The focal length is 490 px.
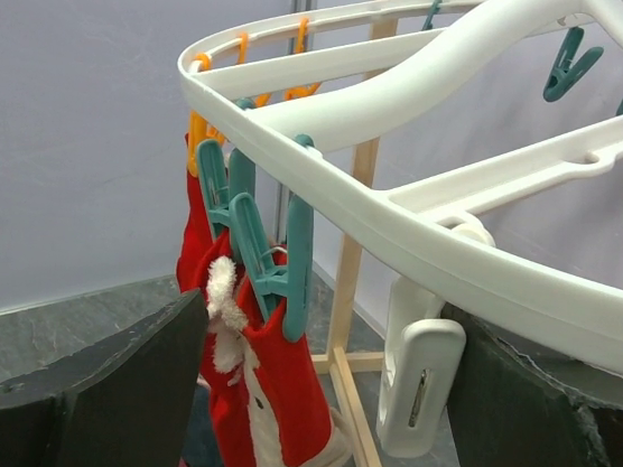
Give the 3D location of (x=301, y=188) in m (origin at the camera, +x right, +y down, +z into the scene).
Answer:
(-0.002, -0.012, 0.126)

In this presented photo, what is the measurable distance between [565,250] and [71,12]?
0.663 m

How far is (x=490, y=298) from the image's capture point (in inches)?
3.57

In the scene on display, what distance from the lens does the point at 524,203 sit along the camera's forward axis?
0.524 metres

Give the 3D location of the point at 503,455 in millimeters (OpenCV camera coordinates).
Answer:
(37, 42, 89)

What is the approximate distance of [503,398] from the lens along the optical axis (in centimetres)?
8.9

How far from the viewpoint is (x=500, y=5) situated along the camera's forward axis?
19.5 cm

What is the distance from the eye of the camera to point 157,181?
2.616 ft

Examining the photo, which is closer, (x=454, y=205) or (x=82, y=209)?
(x=454, y=205)

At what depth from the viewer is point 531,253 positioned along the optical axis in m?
0.520

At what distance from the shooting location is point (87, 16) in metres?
0.647

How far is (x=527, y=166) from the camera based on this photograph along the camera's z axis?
0.449 ft

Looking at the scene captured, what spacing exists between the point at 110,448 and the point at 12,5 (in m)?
0.692

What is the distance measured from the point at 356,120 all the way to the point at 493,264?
84 mm

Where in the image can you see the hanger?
(434, 245)

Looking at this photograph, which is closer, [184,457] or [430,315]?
[430,315]

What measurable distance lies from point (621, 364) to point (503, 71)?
49.8 cm

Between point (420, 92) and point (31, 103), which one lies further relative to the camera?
point (31, 103)
